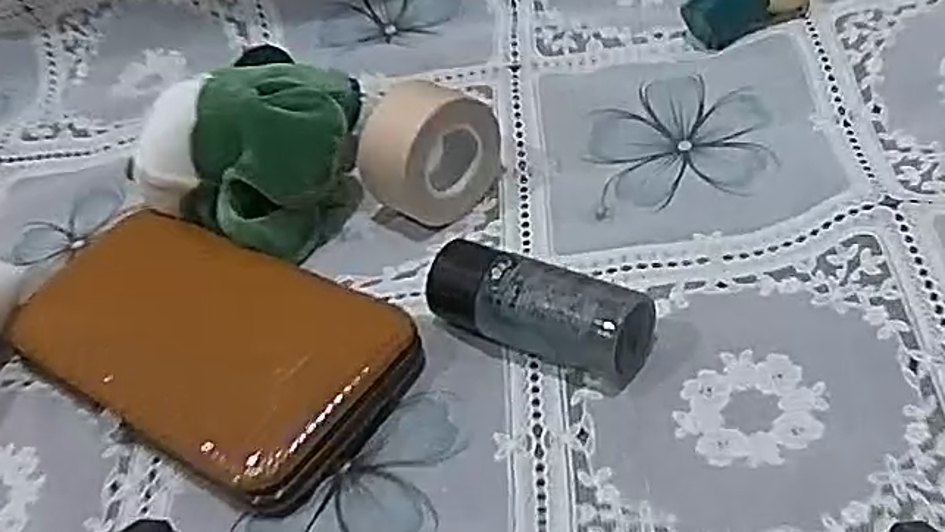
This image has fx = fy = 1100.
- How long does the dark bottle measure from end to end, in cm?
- 7.1 cm
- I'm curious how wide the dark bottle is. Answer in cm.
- 2.7 cm
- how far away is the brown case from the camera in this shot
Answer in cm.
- 33.2 cm
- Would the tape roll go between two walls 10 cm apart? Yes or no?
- yes
